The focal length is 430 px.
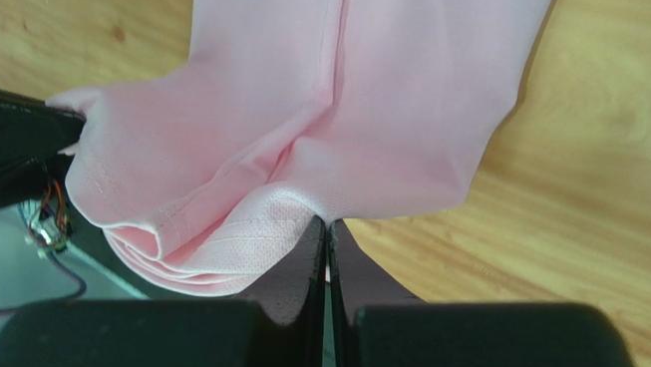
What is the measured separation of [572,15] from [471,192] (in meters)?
0.105

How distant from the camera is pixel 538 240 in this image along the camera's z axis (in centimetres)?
23.9

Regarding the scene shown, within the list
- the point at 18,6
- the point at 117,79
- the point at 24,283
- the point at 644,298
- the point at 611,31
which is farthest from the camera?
the point at 24,283

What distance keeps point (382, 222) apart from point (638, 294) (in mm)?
144

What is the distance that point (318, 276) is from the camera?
0.299 ft

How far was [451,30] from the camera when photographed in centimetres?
22.5

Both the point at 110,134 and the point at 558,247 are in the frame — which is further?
the point at 558,247

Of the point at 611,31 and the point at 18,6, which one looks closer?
the point at 611,31

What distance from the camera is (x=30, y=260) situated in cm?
52.0

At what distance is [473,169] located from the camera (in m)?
0.239

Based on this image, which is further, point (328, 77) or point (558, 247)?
point (328, 77)

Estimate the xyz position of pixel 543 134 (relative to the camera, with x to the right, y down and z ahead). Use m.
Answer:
(0.114, -0.026, 0.221)

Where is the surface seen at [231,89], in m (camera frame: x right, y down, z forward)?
(-0.064, -0.065, 0.295)

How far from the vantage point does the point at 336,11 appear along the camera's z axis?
249mm

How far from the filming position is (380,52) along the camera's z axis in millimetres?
247

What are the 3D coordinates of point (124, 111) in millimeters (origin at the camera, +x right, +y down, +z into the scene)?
(-104, -37, 221)

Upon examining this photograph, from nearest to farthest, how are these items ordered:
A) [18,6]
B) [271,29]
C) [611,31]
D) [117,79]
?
[611,31] < [271,29] < [117,79] < [18,6]

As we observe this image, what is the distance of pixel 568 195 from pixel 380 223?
0.366 feet

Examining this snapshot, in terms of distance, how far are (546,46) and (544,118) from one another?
0.118 feet

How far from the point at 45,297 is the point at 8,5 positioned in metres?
0.333

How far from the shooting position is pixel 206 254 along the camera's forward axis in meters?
0.173

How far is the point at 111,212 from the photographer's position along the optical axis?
0.613 ft

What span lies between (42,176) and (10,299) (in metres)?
0.265
